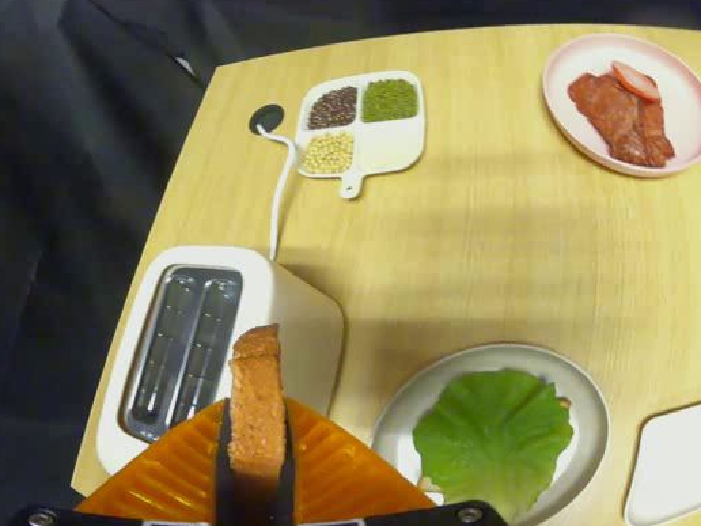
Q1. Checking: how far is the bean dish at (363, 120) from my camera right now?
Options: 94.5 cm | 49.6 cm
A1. 49.6 cm

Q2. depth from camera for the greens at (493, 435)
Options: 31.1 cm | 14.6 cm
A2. 31.1 cm

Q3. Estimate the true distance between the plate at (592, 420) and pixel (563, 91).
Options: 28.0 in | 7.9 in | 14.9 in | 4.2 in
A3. 14.9 in

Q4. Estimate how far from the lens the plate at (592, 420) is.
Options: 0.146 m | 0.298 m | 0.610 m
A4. 0.298 m

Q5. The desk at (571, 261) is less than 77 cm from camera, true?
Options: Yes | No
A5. Yes

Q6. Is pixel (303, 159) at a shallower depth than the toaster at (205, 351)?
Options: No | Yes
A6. No

